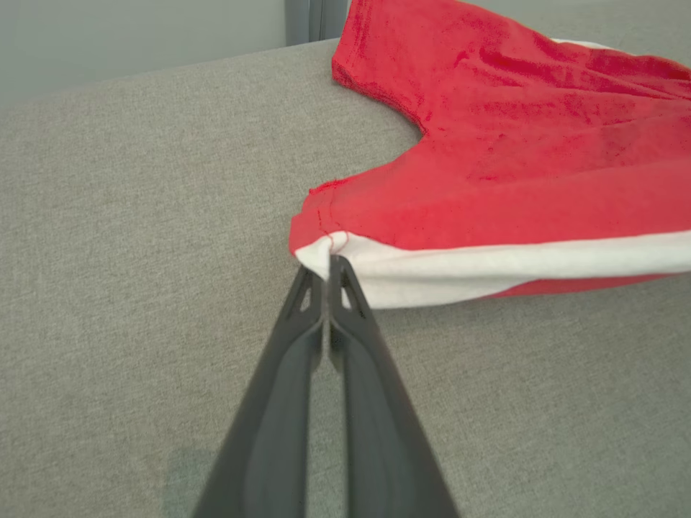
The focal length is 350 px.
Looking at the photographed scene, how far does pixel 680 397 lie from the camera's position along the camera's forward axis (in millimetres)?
238

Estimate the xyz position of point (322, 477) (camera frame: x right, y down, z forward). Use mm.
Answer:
(-12, 113, 185)

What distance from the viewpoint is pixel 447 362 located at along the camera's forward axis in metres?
0.222

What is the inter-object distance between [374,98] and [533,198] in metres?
0.150

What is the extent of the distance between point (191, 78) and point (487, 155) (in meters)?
0.246

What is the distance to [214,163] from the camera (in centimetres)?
24.9

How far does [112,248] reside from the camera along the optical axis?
0.721 ft

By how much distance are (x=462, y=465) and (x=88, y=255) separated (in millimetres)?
264

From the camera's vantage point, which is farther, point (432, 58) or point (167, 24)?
point (167, 24)

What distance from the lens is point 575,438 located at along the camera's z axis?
220 mm

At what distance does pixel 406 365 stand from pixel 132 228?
7.85 inches

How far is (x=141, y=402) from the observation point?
19.4 centimetres

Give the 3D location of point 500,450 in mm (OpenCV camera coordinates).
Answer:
(90, 110, 212)

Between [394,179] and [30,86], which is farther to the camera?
[30,86]

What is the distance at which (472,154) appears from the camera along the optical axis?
259 millimetres

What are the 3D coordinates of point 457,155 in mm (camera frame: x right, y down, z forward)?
(81, -75, 259)

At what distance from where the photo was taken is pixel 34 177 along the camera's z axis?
0.233m

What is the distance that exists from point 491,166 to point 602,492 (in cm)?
21.2

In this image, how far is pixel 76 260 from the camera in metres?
0.215

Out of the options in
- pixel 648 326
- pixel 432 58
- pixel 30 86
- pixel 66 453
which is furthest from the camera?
pixel 30 86

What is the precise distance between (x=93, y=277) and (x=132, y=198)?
2.35 inches

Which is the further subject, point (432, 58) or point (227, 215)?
point (432, 58)

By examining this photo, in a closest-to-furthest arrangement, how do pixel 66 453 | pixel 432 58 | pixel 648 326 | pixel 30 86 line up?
1. pixel 66 453
2. pixel 648 326
3. pixel 432 58
4. pixel 30 86
